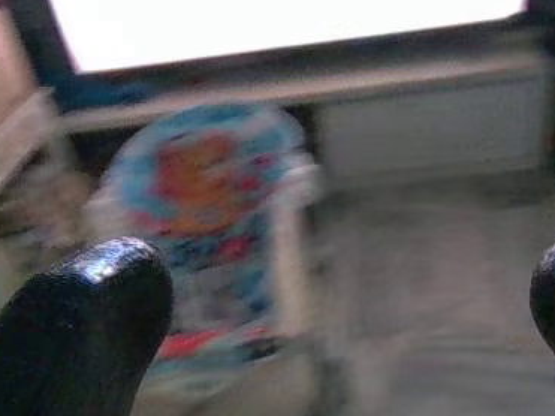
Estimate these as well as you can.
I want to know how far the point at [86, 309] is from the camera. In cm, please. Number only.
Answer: 8
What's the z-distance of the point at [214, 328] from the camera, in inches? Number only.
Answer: 37
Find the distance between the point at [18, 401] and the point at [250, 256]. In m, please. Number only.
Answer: 1.01
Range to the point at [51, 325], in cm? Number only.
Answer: 7
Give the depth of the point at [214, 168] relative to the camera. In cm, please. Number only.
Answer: 118
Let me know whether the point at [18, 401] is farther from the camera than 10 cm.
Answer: nope
